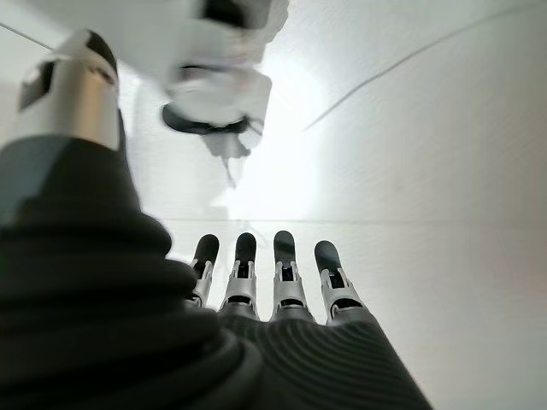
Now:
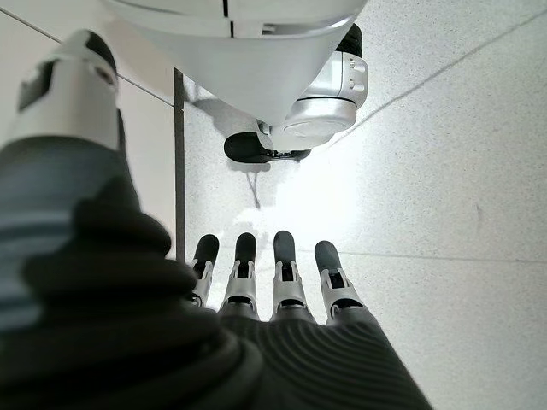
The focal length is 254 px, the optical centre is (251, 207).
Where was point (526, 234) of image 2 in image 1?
[456, 190]
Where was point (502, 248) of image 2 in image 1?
[435, 204]
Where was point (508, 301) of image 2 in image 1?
[441, 250]
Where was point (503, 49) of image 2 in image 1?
[437, 13]
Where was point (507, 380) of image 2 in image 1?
[443, 321]
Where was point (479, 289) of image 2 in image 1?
[414, 241]
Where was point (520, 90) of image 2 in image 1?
[451, 54]
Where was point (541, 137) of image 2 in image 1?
[470, 98]
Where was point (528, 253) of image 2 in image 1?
[458, 207]
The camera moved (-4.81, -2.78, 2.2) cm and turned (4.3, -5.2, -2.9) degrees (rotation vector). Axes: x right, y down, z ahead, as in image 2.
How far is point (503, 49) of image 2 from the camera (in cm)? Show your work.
Same point in image 1: (437, 13)
Lens distortion: too large to triangulate
Estimated depth: about 47.7 cm
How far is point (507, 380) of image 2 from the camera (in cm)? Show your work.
Same point in image 1: (443, 321)
Lens distortion: too large to triangulate
Estimated depth: about 53.4 cm
